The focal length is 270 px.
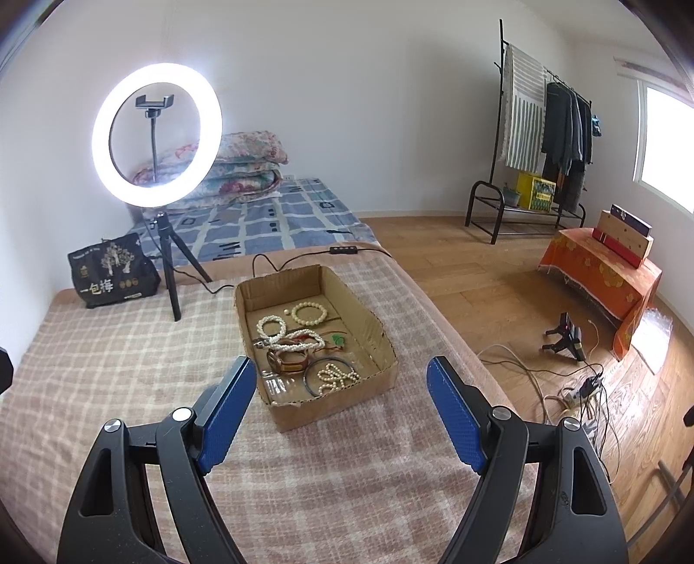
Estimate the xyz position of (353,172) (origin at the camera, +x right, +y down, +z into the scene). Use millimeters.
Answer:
(77, -766, 1640)

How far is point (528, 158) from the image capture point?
141.3 centimetres

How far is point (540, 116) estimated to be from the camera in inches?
48.51

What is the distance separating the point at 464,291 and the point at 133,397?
1.207 meters

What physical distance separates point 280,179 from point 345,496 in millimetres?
1183

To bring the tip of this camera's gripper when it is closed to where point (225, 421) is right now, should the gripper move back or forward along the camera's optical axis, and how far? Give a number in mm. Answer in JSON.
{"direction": "back", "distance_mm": 51}

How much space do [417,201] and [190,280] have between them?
5.667ft

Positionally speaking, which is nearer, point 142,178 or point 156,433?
point 156,433

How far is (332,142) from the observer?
1500 mm

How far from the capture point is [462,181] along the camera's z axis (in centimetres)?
184.5

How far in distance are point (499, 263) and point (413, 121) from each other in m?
1.088

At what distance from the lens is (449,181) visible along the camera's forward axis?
1.825 m

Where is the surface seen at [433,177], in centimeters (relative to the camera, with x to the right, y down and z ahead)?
(68.7, -82.6, 178.6)

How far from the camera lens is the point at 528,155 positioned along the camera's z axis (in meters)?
1.402

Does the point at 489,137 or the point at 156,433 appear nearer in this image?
the point at 156,433

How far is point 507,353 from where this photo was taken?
0.792m

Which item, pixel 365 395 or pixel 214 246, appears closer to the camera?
pixel 365 395

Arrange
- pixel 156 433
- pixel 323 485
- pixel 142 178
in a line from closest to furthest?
pixel 156 433, pixel 323 485, pixel 142 178

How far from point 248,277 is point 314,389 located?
1.059 ft

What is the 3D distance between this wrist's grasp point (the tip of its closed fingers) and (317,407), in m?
0.169

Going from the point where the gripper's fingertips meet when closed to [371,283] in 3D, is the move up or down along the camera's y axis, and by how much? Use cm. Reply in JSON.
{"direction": "up", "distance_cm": 4.8}

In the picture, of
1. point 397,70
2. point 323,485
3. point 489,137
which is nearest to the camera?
point 323,485

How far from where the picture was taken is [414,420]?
0.296m

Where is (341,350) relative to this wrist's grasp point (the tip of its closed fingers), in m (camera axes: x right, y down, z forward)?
(-0.002, 0.055, 0.259)

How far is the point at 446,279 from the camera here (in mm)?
1193

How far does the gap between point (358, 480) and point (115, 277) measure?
0.611 m

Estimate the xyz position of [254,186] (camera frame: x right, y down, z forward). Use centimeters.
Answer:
(-39.3, -46.1, 109.8)
